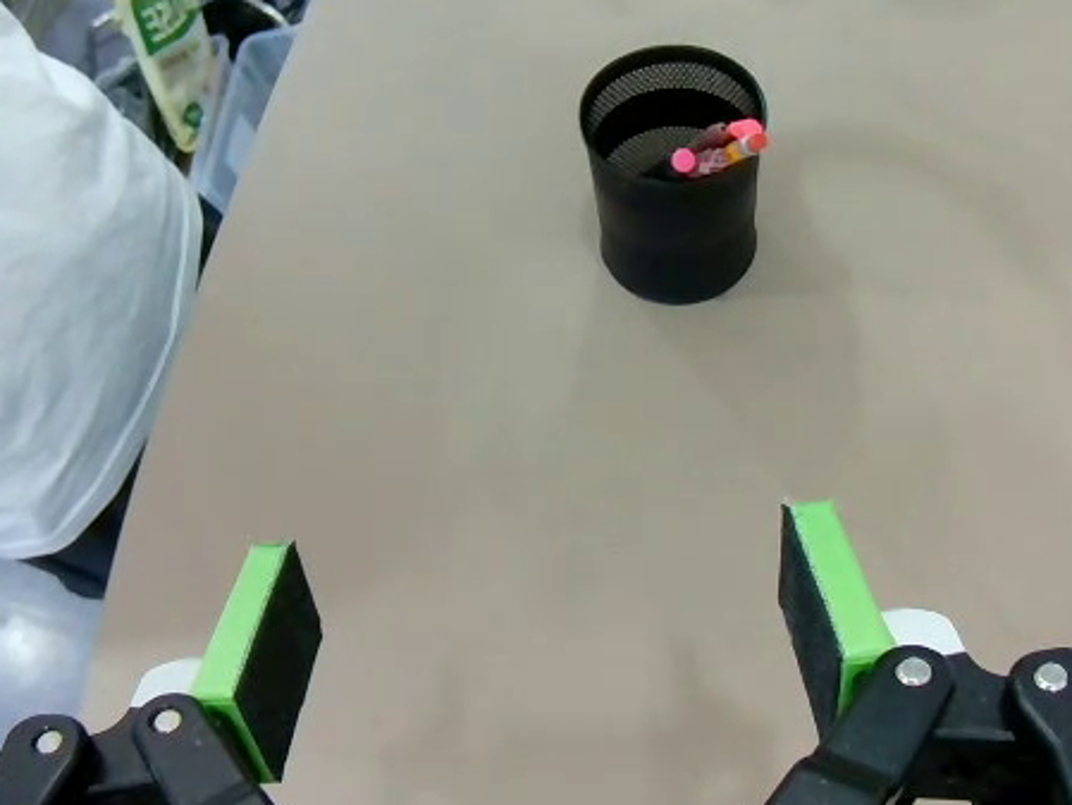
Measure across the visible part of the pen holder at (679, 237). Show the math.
Actual size ≈ 12.5 cm
Opposite edges: (673, 46), (673, 302)
Size in pixels = 302 - 46 = 256 px
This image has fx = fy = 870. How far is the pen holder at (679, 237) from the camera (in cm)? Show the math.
Depth = focal length * actual size / size in pixels = 870 * 12.5 / 256 = 42.5 cm
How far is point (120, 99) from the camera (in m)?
1.705
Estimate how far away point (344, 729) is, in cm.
35.3
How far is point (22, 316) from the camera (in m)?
0.477
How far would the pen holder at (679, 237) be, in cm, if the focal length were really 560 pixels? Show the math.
Depth = focal length * actual size / size in pixels = 560 * 12.5 / 256 = 27.3 cm
